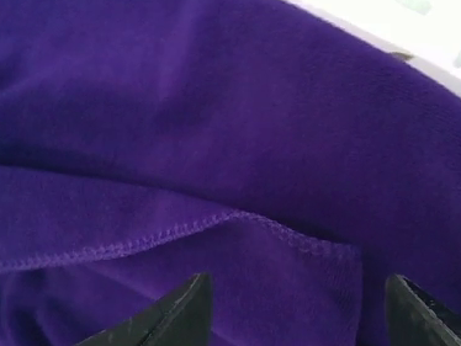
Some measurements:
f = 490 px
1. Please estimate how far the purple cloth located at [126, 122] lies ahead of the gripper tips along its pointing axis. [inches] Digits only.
3.2
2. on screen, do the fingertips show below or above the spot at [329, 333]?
Above
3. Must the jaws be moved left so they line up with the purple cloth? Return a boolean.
True
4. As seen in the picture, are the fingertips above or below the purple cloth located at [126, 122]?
Below
